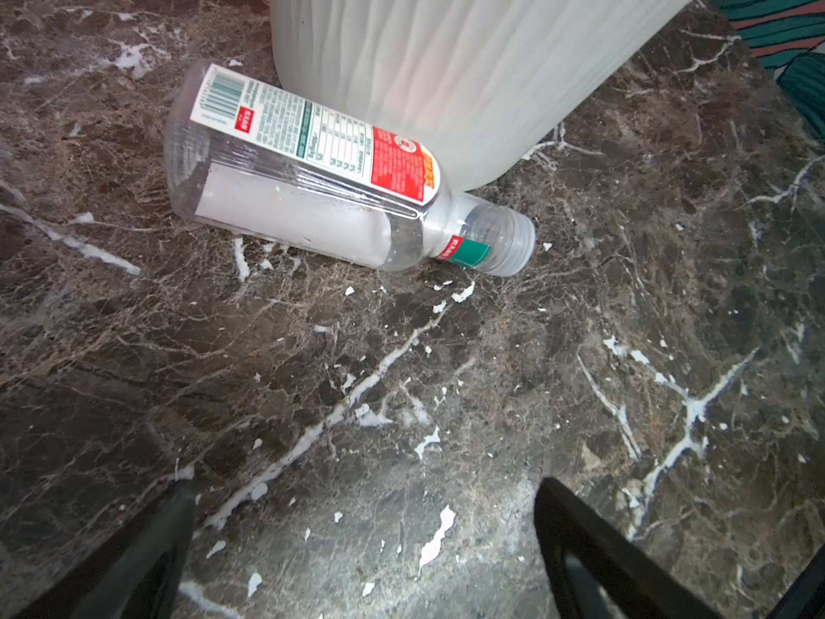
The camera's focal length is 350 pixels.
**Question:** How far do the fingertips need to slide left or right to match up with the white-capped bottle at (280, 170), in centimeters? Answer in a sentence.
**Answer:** Relative to the jaws, the side-to-side position of the white-capped bottle at (280, 170) is 3.4 cm left.

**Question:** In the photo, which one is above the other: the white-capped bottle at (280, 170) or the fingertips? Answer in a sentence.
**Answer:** The white-capped bottle at (280, 170) appears above the fingertips in the photo.

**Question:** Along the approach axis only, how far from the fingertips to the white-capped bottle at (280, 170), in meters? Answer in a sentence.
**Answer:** The approach depth from the fingertips to the white-capped bottle at (280, 170) is about 0.101 m.

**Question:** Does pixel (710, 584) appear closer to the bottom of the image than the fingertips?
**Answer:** Yes.

